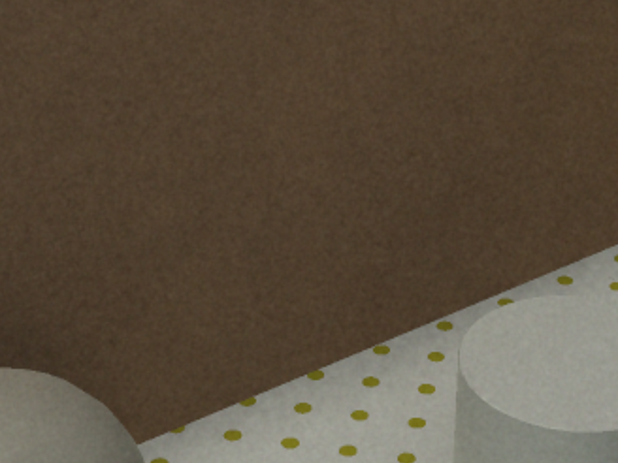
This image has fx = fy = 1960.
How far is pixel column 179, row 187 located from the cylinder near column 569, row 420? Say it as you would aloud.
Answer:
eleven centimetres
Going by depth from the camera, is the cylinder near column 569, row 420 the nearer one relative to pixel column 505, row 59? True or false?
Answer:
true
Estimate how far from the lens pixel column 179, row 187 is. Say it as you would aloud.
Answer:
forty-seven centimetres
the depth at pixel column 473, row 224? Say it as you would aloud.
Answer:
fifty-four centimetres
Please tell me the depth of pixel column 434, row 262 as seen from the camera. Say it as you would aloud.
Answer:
fifty-four centimetres
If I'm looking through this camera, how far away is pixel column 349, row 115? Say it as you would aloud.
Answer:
forty-nine centimetres
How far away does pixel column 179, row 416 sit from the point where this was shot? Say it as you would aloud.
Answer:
fifty centimetres
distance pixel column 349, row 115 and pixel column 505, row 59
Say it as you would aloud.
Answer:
five centimetres
